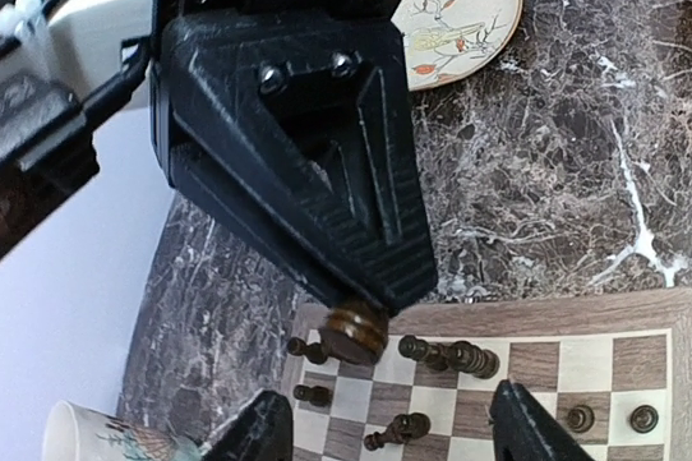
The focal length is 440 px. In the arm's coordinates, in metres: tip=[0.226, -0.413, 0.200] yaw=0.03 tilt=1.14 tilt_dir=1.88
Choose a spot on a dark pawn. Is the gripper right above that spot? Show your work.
Dark pawn: pixel (474, 360)
Spot straight below the gripper: (551, 425)
Gap right in the image ~ -0.025 m
Gap up in the image ~ 0.038 m
Image right, in the arm's axes = (cos(yaw), sin(yaw)) = (cos(0.03), sin(0.03)) = (1.000, 0.030)
Image up, in the arm's axes = (-sin(yaw), cos(yaw)) = (-0.030, 1.000)
Move = gap right * image right + gap up * image up = -0.025 * (1.000, 0.030) + 0.038 * (-0.030, 1.000) = (-0.026, 0.037) m
Goal = tip + move = (0.226, -0.413) + (-0.026, 0.037) = (0.200, -0.376) m
Distance to move = sqrt((-0.026)**2 + 0.037**2) = 0.045 m
Lined up (within 0.02 m)? 0.045 >= 0.02, so no
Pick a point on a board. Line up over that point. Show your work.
Board: pixel (618, 353)
Spot straight below the gripper: (551, 425)
Gap right in the image ~ 0.048 m
Gap up in the image ~ 0.032 m
Image right, in the arm's axes = (cos(yaw), sin(yaw)) = (cos(0.03), sin(0.03)) = (1.000, 0.030)
Image up, in the arm's axes = (-sin(yaw), cos(yaw)) = (-0.030, 1.000)
Move = gap right * image right + gap up * image up = 0.048 * (1.000, 0.030) + 0.032 * (-0.030, 1.000) = (0.047, 0.033) m
Goal = tip + move = (0.226, -0.413) + (0.047, 0.033) = (0.273, -0.380) m
Distance to move = sqrt(0.047**2 + 0.033**2) = 0.057 m
Lined up already (within 0.02 m)? 0.057 >= 0.02, so no
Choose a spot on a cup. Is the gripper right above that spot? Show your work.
Cup: pixel (91, 446)
Spot straight below the gripper: (551, 425)
Gap right in the image ~ -0.308 m
Gap up in the image ~ -0.033 m
Image right, in the arm's axes = (cos(yaw), sin(yaw)) = (cos(0.03), sin(0.03)) = (1.000, 0.030)
Image up, in the arm's axes = (-sin(yaw), cos(yaw)) = (-0.030, 1.000)
Move = gap right * image right + gap up * image up = -0.308 * (1.000, 0.030) + (-0.033) * (-0.030, 1.000) = (-0.307, -0.042) m
Goal = tip + move = (0.226, -0.413) + (-0.307, -0.042) = (-0.081, -0.455) m
Distance to move = sqrt((-0.307)**2 + (-0.042)**2) = 0.310 m
Lined up (within 0.02 m)? 0.310 >= 0.02, so no
